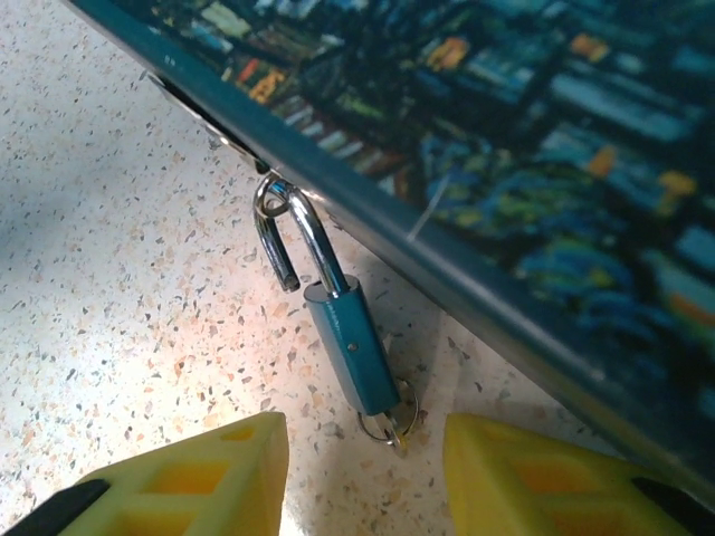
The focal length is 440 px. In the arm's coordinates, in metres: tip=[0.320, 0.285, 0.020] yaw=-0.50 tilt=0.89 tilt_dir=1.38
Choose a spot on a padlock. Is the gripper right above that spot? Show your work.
Padlock: at (336, 298)
Going straight down, the gripper lands at: (378, 435)
Error right in the picture ≈ 0.003 m
Error up in the picture ≈ 0.024 m
Picture right, in the arm's axes = (cos(yaw), sin(yaw)) = (cos(-0.50), sin(-0.50)) = (0.878, -0.479)
Picture up, in the arm's axes = (-sin(yaw), cos(yaw)) = (0.479, 0.878)
Move = error right * picture right + error up * picture up = 0.003 * (0.878, -0.479) + 0.024 * (0.479, 0.878) = (0.014, 0.020) m
Target = tip + move = (0.320, 0.285) + (0.014, 0.020) = (0.334, 0.305) m
Length of the move = sqrt(0.014^2 + 0.020^2) = 0.024 m
Lined up (within 0.02 m)? 0.024 >= 0.02, so no
